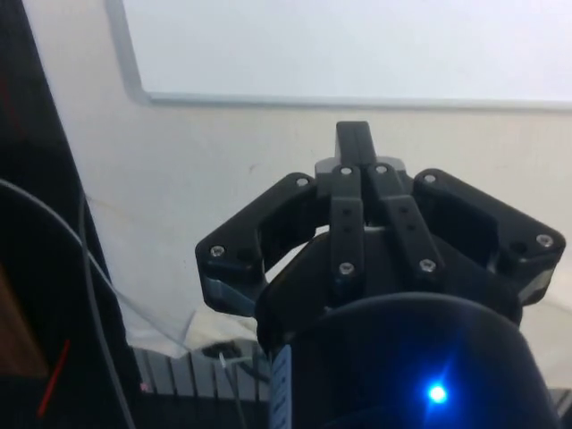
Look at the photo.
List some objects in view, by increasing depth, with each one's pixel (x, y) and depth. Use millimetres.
white board: [492, 53]; 541 mm
red stick: [5, 101]; 807 mm
brown wooden board: [21, 354]; 1074 mm
red stick: [62, 359]; 1142 mm

